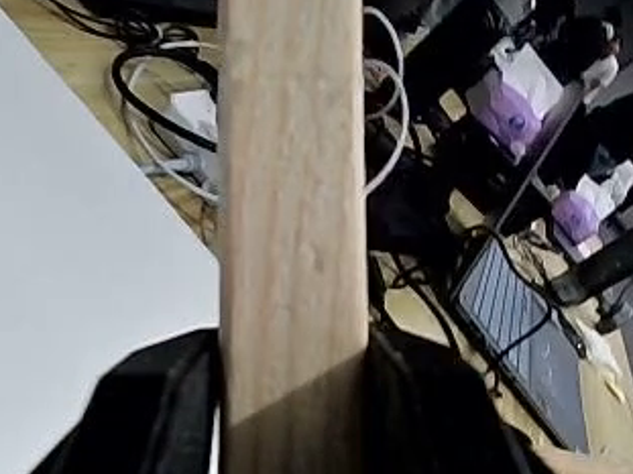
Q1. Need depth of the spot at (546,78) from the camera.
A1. 42.3 inches

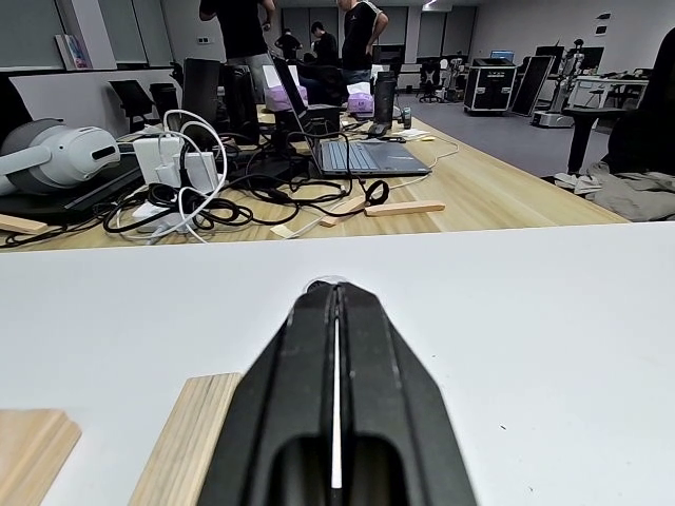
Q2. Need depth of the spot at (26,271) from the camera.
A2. 14.6 inches

